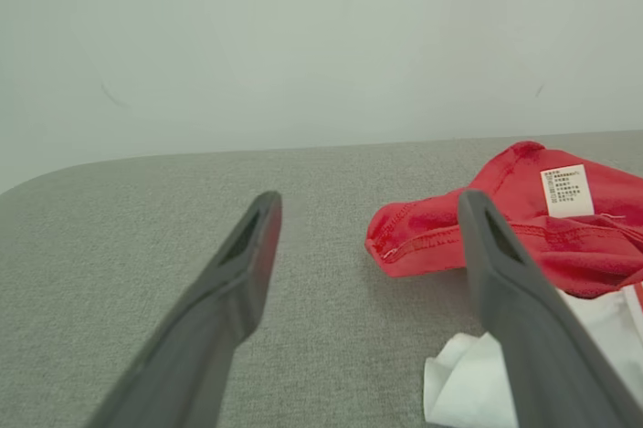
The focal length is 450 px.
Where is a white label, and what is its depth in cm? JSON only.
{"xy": [565, 181], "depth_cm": 25.9}
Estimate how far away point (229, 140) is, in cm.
59.0
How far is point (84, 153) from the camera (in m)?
0.586
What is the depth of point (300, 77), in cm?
55.9
